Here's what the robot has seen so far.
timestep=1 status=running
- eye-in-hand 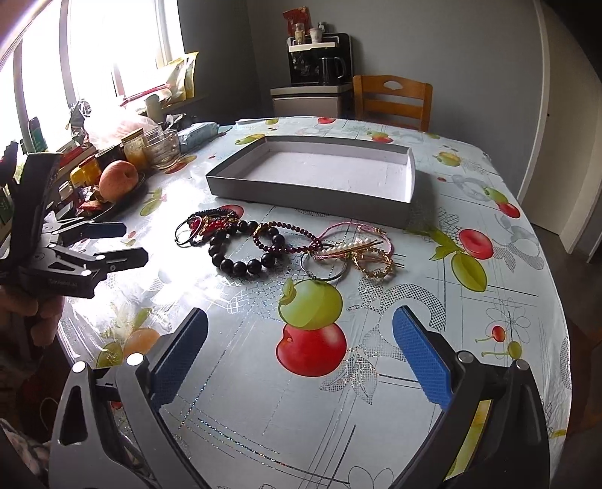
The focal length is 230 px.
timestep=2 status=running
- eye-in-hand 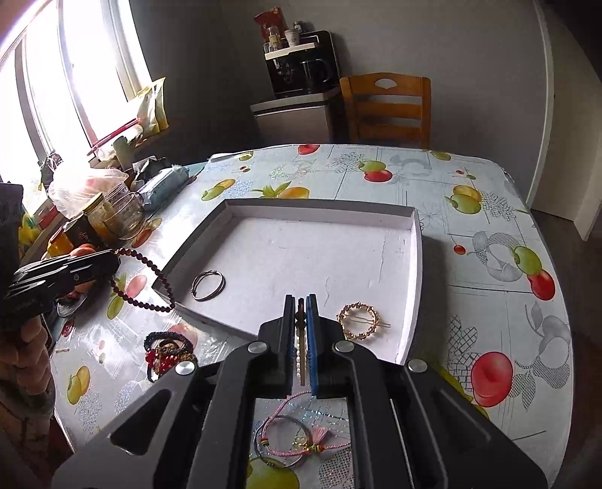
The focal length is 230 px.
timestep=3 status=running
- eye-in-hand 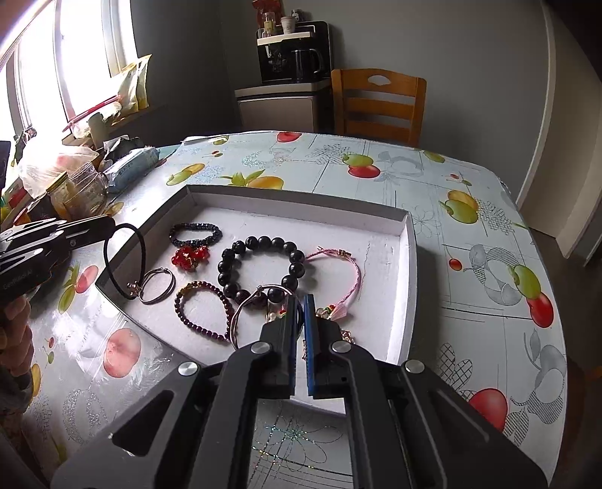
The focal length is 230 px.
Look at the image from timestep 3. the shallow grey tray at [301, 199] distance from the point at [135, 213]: 0.314 metres
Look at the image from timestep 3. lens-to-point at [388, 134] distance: 0.919 metres
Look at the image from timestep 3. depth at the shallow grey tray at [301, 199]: 0.255 metres
